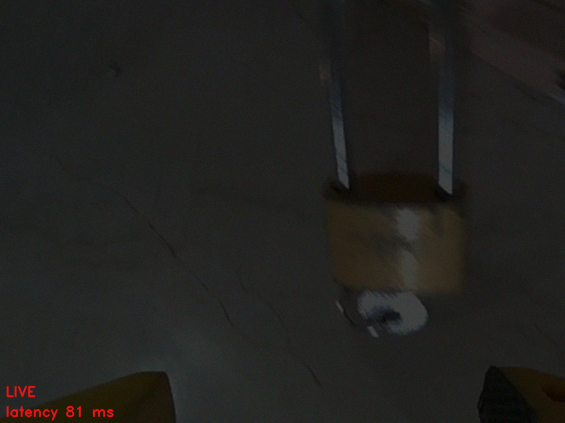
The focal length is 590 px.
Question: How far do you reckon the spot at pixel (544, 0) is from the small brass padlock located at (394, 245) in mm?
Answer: Approximately 54 millimetres

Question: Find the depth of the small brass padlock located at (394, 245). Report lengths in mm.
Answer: Approximately 119 millimetres

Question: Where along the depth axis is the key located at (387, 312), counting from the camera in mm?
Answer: Approximately 141 millimetres

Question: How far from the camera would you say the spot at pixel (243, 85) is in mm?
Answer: Approximately 157 millimetres

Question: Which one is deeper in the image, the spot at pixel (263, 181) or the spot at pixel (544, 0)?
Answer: The spot at pixel (263, 181)

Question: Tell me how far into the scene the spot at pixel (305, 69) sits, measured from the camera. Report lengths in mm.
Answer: Approximately 152 millimetres

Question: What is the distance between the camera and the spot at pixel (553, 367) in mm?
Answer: Approximately 136 millimetres

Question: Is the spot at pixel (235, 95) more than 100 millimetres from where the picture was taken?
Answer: Yes

